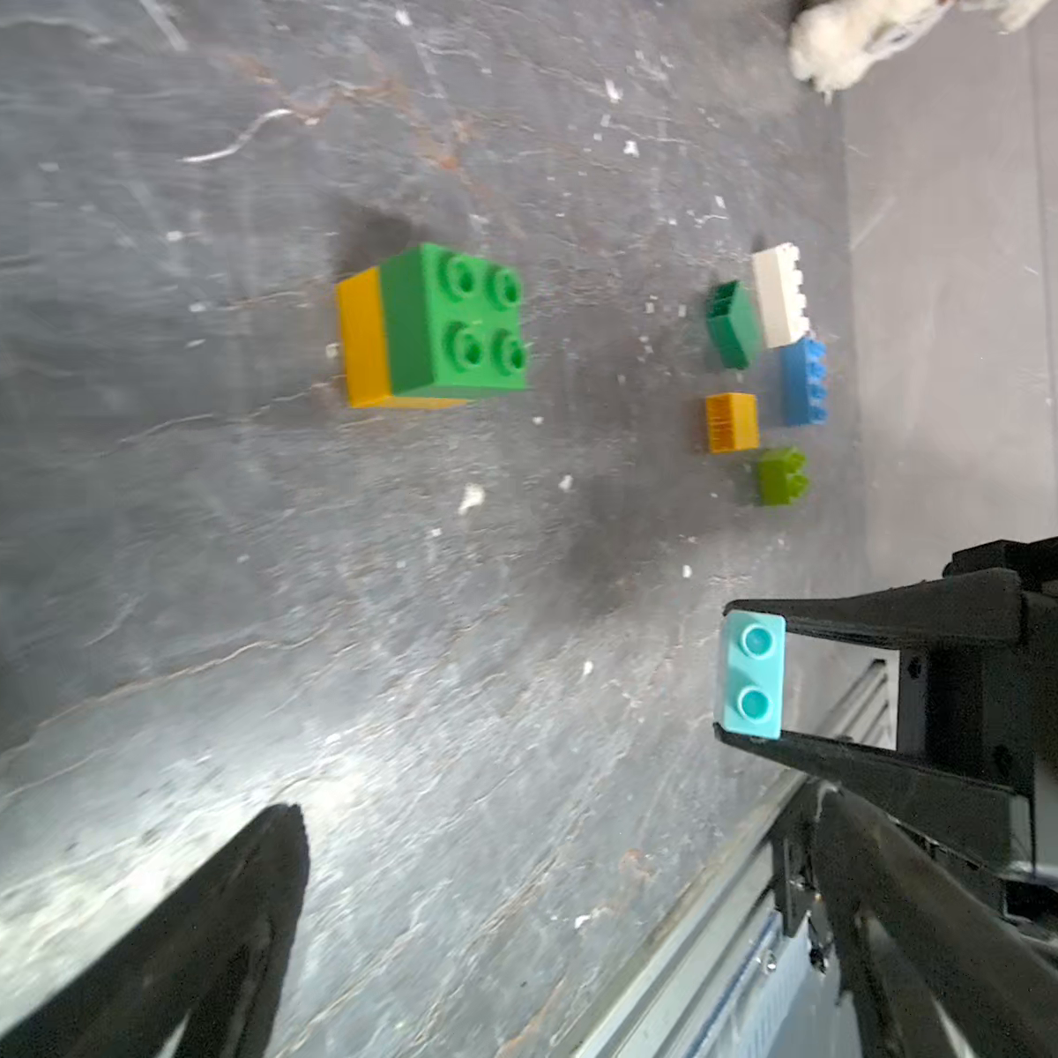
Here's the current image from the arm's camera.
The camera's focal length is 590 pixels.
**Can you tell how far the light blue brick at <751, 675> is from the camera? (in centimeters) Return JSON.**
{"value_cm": 17.0}

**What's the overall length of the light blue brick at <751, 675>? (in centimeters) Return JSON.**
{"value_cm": 3.3}

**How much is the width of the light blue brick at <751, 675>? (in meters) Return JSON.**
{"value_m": 0.018}

